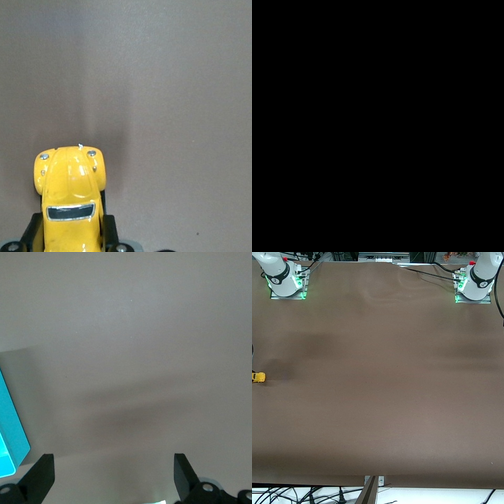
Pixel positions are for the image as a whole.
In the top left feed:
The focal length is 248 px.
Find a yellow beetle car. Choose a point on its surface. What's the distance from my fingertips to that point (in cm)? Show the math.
Where the fingertips would meet: pixel (75, 228), depth ≈ 16.4 cm
Yellow beetle car: pixel (69, 222), depth ≈ 14.3 cm
Ahead = object depth - fingertip depth = 14.3 - 16.4 = -2.1 cm
Right of the fingertips ≈ -0.2 cm
Down from the fingertips ≈ -1.1 cm
Distance = sqrt(ahead^2 + right^2 + down^2) = sqrt((-2.1)^2 + (-0.2)^2 + (-1.1)^2) = 2.4 cm
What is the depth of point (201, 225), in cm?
18.2
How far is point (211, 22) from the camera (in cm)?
17.4
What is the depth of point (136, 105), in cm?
17.6
